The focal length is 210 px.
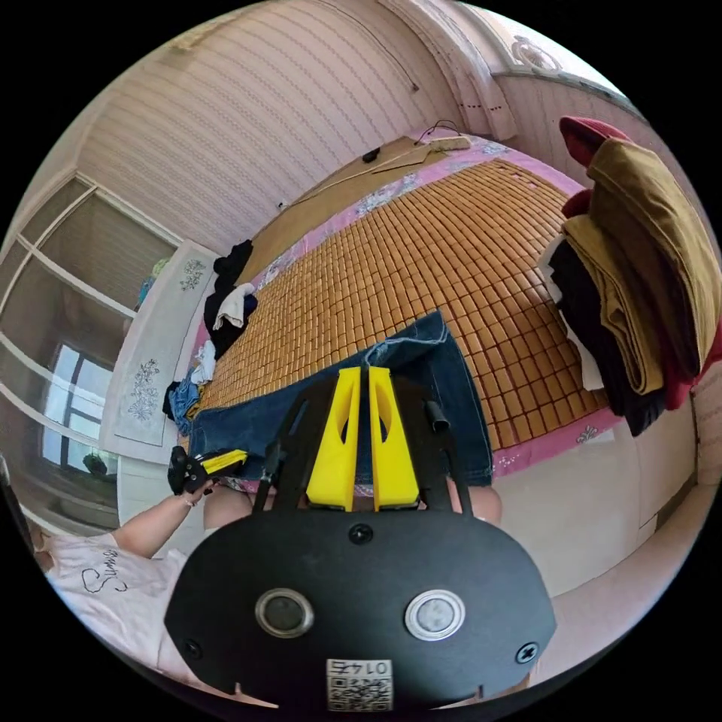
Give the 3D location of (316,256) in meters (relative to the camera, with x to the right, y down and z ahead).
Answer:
(-0.196, -0.463, 0.789)

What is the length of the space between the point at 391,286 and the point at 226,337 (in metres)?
0.883

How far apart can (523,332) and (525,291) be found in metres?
0.092

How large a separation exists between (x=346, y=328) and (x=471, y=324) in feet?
0.999

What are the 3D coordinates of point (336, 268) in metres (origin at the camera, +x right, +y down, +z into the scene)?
(-0.094, -0.347, 0.675)

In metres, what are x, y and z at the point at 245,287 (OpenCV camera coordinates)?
(-0.621, -0.426, 0.961)

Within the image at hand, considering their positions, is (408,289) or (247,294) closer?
(408,289)

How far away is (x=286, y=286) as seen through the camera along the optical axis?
2.716ft

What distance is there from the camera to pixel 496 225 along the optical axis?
399mm

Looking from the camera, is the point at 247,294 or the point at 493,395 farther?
the point at 247,294

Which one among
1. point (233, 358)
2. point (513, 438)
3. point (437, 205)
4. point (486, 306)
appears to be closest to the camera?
point (513, 438)

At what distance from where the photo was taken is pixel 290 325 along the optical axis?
70.3 centimetres

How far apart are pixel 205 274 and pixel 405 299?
7.015 ft

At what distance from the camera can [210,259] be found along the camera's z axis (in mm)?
1678

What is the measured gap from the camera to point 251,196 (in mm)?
1345

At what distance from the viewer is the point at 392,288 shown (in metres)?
0.508

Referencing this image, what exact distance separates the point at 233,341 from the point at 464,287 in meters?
1.005

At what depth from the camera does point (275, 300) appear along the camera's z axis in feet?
2.737

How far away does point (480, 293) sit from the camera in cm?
37.6

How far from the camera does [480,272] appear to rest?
0.390m

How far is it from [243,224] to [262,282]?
1.249m

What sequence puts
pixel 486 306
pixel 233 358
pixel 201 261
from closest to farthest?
pixel 486 306, pixel 233 358, pixel 201 261

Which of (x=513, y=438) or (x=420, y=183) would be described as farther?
(x=420, y=183)
